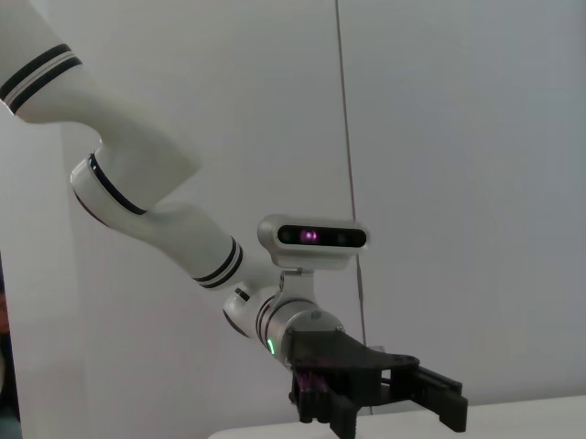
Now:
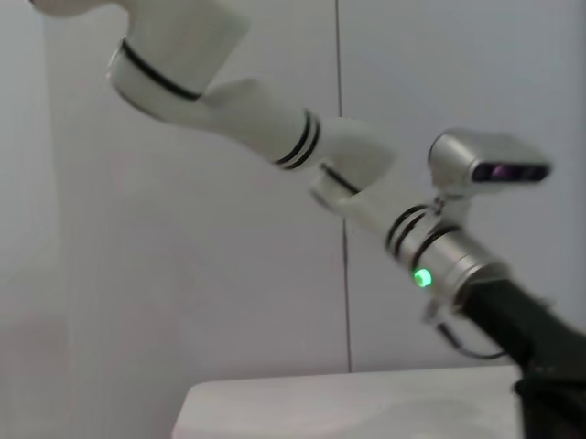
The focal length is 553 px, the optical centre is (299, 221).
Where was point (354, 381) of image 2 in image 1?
[377, 423]
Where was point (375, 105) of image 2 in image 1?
[382, 143]
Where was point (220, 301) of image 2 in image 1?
[236, 345]
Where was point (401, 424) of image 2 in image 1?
out of view
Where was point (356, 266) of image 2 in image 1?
[372, 304]
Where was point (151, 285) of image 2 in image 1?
[168, 333]
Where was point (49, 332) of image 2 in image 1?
[74, 377]
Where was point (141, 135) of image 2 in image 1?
hidden
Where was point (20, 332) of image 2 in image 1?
[46, 378]
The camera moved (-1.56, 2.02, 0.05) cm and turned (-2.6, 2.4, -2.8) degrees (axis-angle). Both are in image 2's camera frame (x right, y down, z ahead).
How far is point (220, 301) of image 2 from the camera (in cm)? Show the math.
In image 1: (236, 345)
Lens distortion: small
Without the rotation = (236, 345) rotated by (2.6, -2.4, 2.8) degrees = (208, 316)
Shift in y = 316 − 301 = 15 px
Pixels from centre = 316 − 221 = 95 px
Depth = (focal length × move down − pixels from centre × move ahead) / shift = (553 × 2.02 − 95 × 0.05) / 15 = (1117.06 − 4.75) / 15 = 1112.31 / 15 = 74.2 cm
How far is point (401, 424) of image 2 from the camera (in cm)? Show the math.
In image 1: out of view, so can't triangulate
Estimated depth ≈ 62.1 cm
